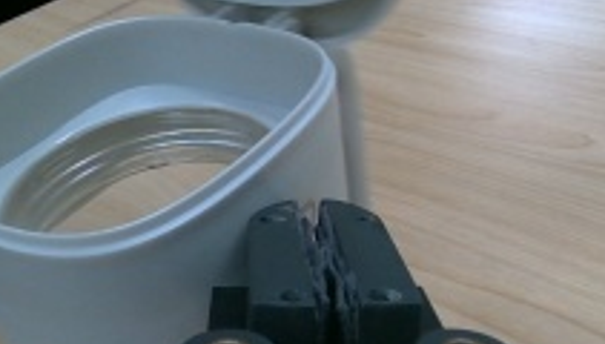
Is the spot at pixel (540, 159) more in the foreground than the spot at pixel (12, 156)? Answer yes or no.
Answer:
No.
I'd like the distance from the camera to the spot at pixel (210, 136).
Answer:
It's about 17.2 centimetres away.
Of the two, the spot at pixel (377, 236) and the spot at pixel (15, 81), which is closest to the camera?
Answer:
The spot at pixel (377, 236) is closest.
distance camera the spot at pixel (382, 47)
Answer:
35.7 centimetres from the camera.
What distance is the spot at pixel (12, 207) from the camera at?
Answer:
I'd estimate 14.8 centimetres.
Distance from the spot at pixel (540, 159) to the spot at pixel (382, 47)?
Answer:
It's about 12.8 centimetres.
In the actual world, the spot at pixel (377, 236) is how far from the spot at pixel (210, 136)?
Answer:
~8.8 centimetres
